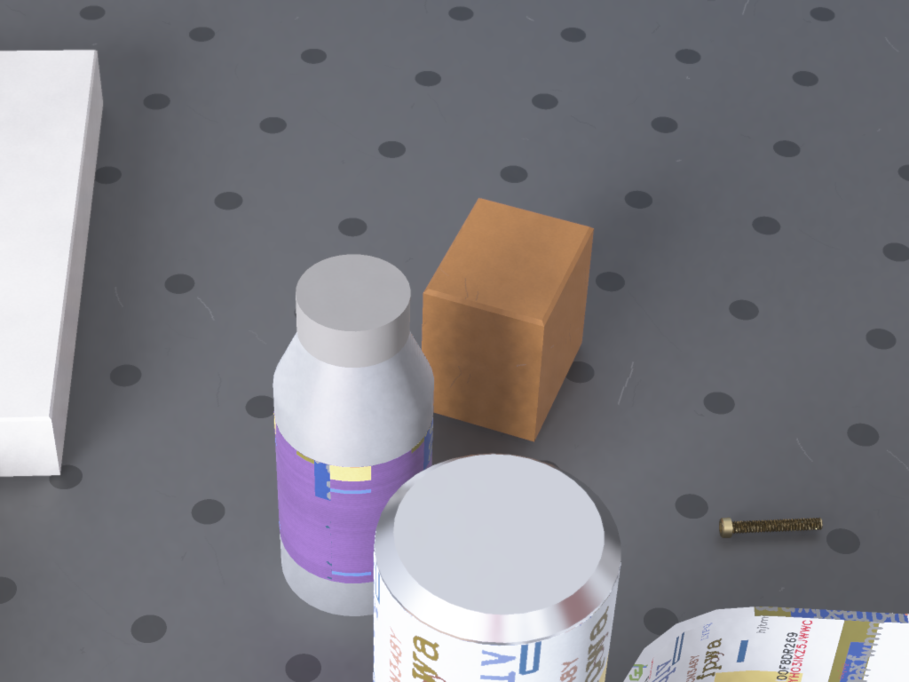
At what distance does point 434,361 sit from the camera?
0.611 meters

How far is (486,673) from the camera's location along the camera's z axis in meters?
0.407

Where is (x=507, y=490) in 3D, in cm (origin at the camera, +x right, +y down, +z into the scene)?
(1.1, 3.3, 42.4)

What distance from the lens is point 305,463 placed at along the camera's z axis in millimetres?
527

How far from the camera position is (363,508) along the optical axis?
53.5 centimetres

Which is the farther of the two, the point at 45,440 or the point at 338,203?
the point at 338,203

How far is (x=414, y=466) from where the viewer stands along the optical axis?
535mm

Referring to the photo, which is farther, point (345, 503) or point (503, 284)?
point (503, 284)

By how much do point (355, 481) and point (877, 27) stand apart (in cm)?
37.2

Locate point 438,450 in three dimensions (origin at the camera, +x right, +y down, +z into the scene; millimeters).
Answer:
(-5, 35, 616)

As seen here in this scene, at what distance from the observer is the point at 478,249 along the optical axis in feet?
1.991

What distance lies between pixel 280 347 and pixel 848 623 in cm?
22.0

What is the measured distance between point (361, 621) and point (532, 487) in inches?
6.12

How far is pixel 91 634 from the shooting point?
1.836 ft

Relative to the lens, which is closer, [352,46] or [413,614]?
[413,614]

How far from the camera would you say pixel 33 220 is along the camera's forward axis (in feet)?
2.136

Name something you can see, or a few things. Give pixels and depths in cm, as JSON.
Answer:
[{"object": "bolt", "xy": [767, 526], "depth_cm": 59.1}, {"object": "block", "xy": [506, 317], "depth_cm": 58.7}]
